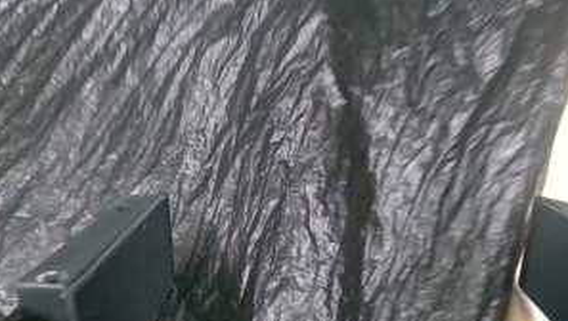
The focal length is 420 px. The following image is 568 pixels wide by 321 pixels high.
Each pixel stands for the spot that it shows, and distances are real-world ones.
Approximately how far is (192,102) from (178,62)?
0.016 m

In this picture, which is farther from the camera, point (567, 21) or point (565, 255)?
point (567, 21)

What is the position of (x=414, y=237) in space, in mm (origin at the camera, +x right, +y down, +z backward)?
(39, 23, -122)

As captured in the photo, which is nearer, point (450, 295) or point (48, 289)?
point (48, 289)

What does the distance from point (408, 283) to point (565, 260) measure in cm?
4.6

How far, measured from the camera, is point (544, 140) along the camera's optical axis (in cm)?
13.0

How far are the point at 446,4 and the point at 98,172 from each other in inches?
5.21

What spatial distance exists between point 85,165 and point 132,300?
7.1 centimetres

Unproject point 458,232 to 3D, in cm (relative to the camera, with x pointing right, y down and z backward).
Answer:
(5.3, 2.2, -12.2)

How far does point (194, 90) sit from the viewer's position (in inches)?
5.50

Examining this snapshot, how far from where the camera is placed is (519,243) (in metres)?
0.101

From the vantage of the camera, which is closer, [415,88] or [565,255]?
[565,255]

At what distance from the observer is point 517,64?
0.141 meters

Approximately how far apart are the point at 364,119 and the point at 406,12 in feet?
0.151

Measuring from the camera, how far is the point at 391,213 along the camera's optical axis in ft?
0.406

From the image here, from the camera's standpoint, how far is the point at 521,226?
0.102m

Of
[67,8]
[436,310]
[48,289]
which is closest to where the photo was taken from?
[48,289]

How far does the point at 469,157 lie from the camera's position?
0.129 meters

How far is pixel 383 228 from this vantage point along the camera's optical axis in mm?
123

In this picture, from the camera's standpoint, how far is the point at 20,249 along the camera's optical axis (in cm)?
12.6

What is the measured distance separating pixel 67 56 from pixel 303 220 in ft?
0.318

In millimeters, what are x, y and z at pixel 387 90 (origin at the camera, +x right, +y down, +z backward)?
(34, -23, -138)

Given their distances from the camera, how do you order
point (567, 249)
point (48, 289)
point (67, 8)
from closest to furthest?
point (48, 289)
point (567, 249)
point (67, 8)
